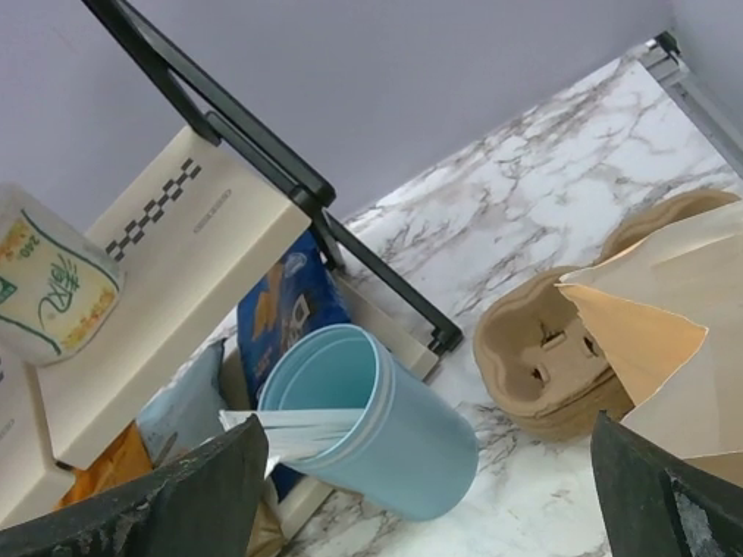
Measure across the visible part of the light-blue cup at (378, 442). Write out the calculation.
Actual span: about 18.3 cm
Edge pixels: (284, 357), (451, 508)
Apparent span = sqrt((451 - 284)^2 + (508 - 357)^2) = 225 px
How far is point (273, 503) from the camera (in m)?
0.53
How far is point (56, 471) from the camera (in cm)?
37.4
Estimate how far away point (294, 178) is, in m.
0.39
